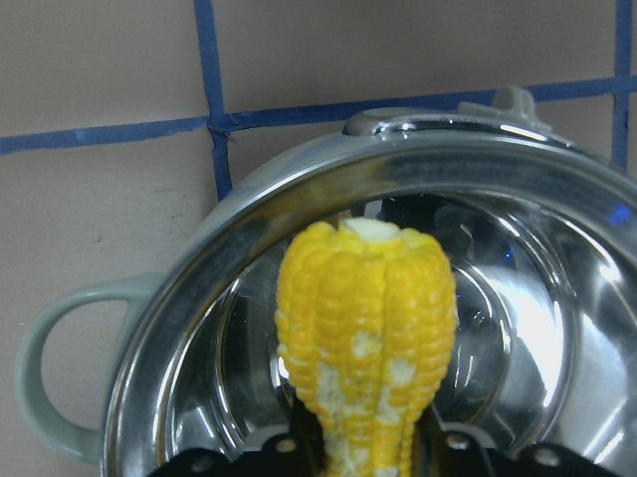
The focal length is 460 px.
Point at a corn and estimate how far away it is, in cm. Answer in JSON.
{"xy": [365, 315], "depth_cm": 10.7}
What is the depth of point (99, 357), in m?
0.29
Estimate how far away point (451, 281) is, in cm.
12.7
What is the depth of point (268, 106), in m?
0.27
